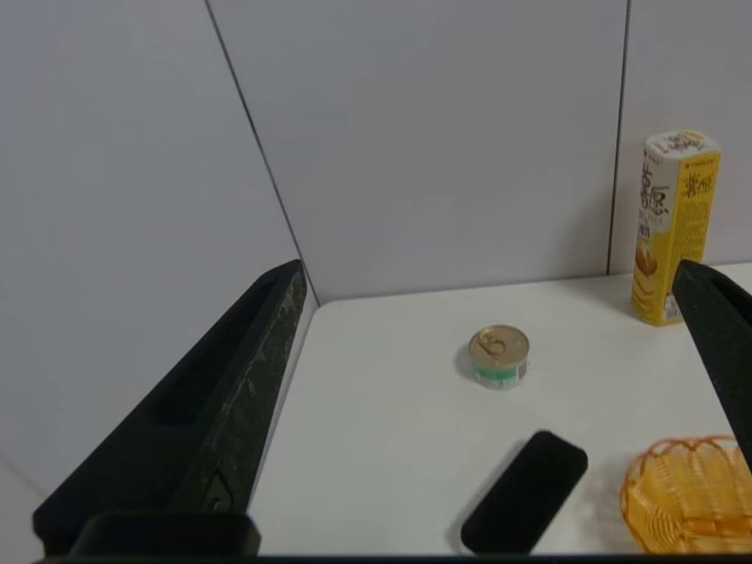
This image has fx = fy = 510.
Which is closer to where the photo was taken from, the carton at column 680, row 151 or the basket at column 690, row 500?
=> The basket is in front.
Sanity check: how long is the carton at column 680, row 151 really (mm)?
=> 217 mm, roughly.
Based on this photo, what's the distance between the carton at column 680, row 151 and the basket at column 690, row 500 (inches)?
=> I get 11.9 in.
